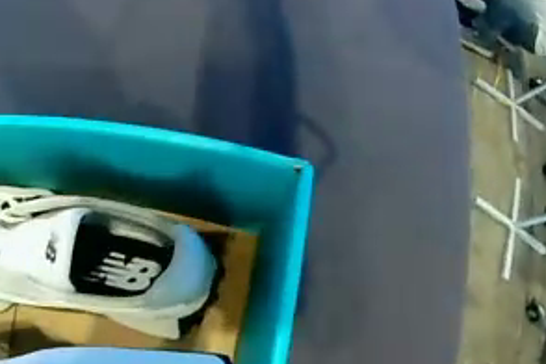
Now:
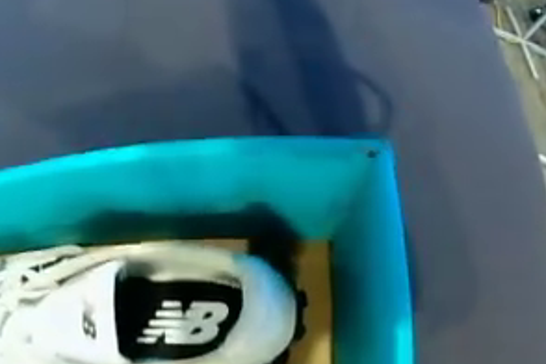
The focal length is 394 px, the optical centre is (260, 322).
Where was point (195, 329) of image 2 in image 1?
[131, 279]
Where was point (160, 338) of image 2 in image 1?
[102, 280]
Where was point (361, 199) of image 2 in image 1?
[285, 207]
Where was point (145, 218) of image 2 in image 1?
[111, 181]
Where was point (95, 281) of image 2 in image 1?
[63, 220]
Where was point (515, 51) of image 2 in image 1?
[502, 111]
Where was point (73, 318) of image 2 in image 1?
[40, 243]
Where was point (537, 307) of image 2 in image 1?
[432, 333]
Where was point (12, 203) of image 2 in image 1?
[11, 142]
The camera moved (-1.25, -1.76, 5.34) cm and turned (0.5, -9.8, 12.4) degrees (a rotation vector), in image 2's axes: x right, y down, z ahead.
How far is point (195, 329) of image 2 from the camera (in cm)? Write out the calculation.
In image 1: (131, 279)
Lens distortion: too large to triangulate
Depth ≈ 24.7 cm
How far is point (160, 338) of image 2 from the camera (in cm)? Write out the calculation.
In image 1: (102, 280)
Lens distortion: too large to triangulate
Depth ≈ 24.8 cm
